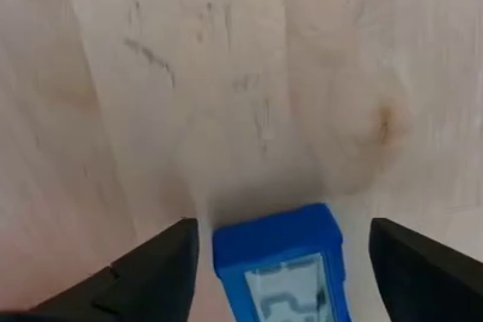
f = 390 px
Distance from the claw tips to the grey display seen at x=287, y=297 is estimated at 19 millimetres.
